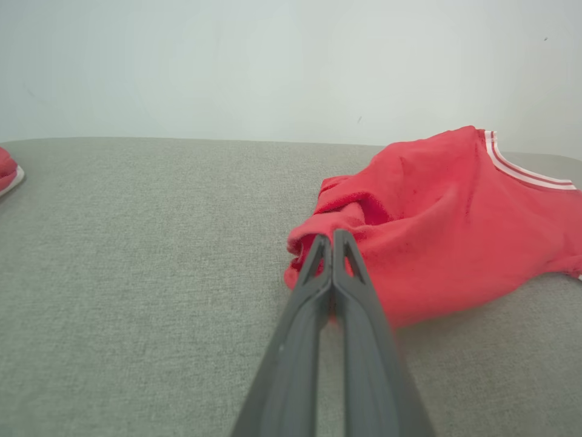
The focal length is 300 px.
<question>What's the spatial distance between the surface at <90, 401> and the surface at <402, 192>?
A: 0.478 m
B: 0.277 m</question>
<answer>B: 0.277 m</answer>
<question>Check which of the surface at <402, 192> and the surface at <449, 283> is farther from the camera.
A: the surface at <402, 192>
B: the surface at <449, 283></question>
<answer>A: the surface at <402, 192></answer>
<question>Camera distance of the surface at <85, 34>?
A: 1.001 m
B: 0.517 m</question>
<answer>B: 0.517 m</answer>
